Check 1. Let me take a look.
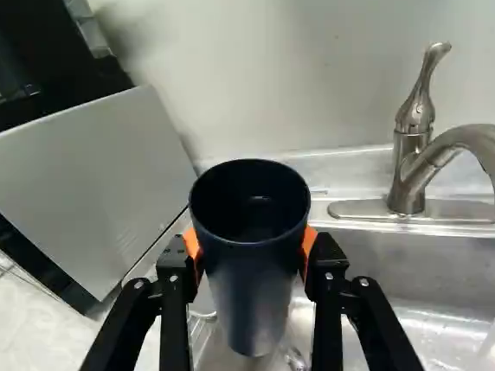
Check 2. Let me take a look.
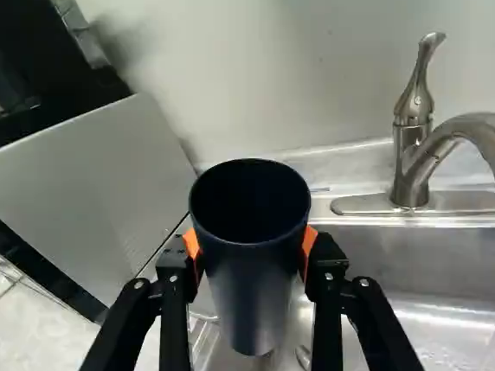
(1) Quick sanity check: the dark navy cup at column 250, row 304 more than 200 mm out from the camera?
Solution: No
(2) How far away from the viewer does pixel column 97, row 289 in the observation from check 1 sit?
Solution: Around 360 mm.
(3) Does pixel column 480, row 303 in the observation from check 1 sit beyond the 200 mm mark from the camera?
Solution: Yes
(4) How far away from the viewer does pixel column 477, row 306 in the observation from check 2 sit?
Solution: Roughly 355 mm from the viewpoint.
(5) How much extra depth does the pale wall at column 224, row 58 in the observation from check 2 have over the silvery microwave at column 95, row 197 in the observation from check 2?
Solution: The pale wall at column 224, row 58 in the observation from check 2 is 81 mm farther back.
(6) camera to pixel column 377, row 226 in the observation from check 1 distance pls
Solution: The camera is 367 mm from pixel column 377, row 226 in the observation from check 1.
